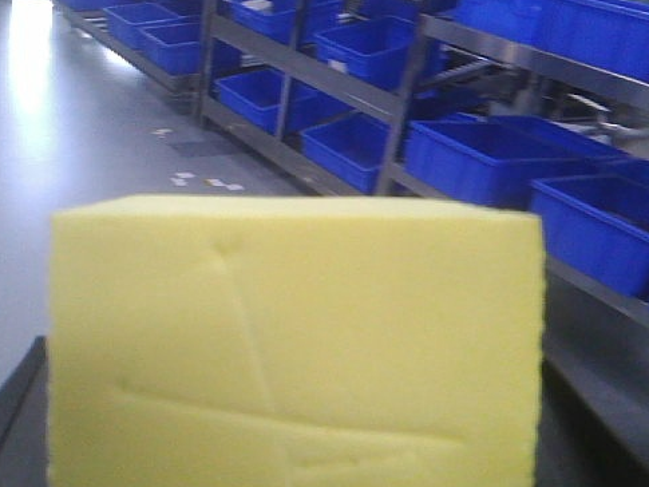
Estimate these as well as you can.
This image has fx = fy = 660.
camera to the yellow foam block at pixel (292, 368) distance pls
(Unit: millimetres)
Approx. 82mm.
What distance is point (582, 435) from the camera at (millimetres)?
Approx. 95mm.
What distance separates the yellow foam block at pixel (292, 368) from point (308, 388) (millimetres)?
Approx. 3mm.
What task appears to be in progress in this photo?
A yellow block appears to be held or carried close to the camera, although the exact task is not clear.
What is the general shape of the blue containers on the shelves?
Rectangular and open-topped.
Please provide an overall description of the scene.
A large, pale yellow block with creases on its surface fills the lower foreground. Behind it, metal shelving holding blue bins runs along the right side and into the distance. A smooth grey floor extends along the left, with bright reflections near the top.
